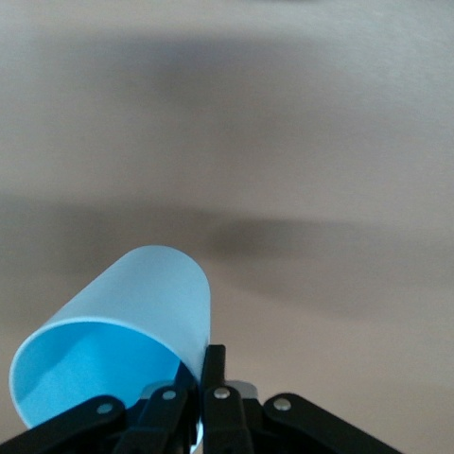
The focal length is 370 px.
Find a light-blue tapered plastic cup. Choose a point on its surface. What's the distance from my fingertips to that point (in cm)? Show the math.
Where the fingertips would meet: pixel (205, 361), depth: about 16.4 cm
Light-blue tapered plastic cup: pixel (120, 340), depth: about 20.5 cm
Ahead = object depth - fingertip depth = 20.5 - 16.4 = 4.1 cm
Right of the fingertips: about -5.0 cm
Down from the fingertips: about 0.3 cm
Distance = sqrt(ahead^2 + right^2 + down^2) = sqrt(4.1^2 + (-5.0)^2 + 0.3^2) = 6.5 cm
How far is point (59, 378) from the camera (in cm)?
16.7
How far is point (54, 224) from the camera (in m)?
0.269
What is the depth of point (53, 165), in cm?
24.7
